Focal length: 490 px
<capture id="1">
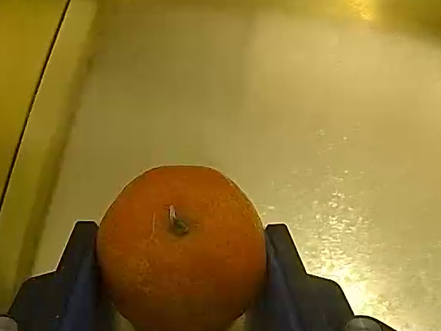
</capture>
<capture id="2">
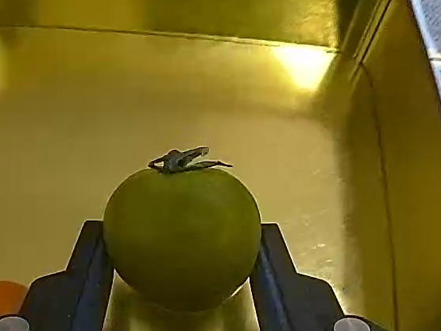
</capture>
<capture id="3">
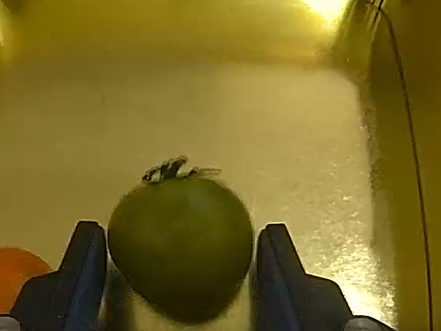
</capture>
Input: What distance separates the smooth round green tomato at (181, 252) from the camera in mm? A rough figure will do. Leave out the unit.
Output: 105
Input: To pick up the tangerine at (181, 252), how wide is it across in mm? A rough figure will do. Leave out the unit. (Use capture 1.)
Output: 39
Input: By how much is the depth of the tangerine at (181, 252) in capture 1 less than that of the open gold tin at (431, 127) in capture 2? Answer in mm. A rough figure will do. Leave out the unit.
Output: 33
